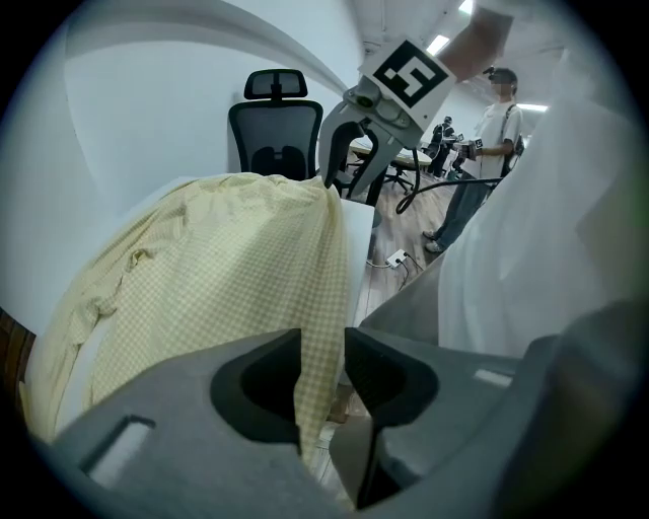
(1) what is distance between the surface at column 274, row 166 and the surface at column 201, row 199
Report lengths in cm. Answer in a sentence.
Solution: It's about 71.2 centimeters.
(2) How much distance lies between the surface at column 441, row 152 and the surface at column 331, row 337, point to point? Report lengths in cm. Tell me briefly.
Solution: About 445.7 centimeters.
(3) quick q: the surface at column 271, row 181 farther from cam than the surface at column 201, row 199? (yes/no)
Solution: yes
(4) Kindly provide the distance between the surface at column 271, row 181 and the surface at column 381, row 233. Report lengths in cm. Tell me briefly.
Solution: About 135.4 centimeters, straight-line.
